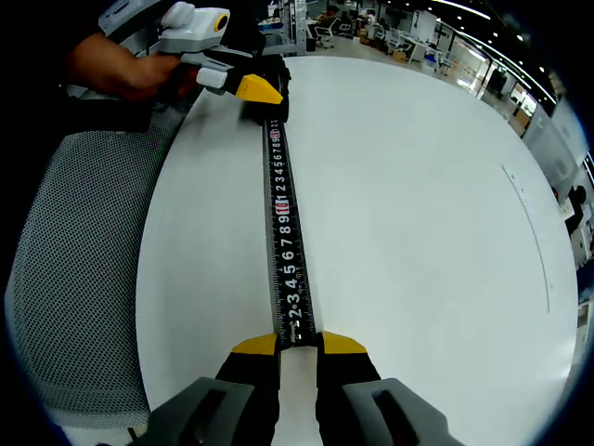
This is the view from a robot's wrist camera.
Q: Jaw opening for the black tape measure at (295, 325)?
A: 2.1 cm
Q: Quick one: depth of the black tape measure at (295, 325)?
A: 10.8 cm
